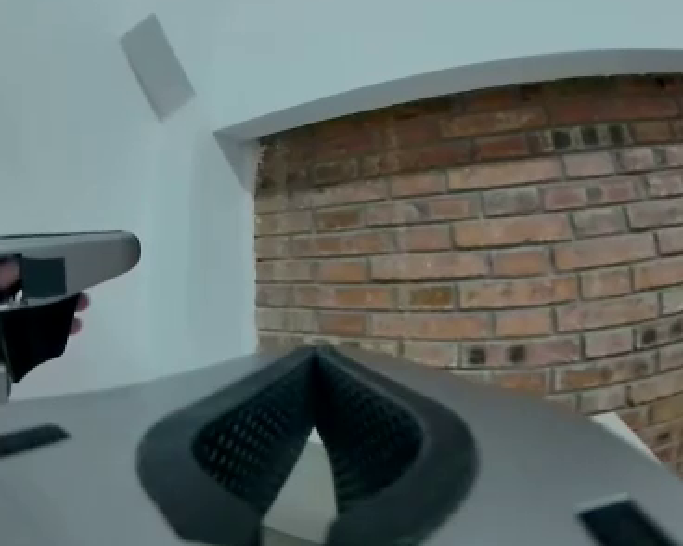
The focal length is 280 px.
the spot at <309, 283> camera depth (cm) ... 65.4
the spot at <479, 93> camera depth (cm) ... 50.2
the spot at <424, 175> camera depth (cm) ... 56.0
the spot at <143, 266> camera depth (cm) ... 56.1
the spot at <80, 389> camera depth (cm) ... 42.5
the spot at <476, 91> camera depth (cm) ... 50.5
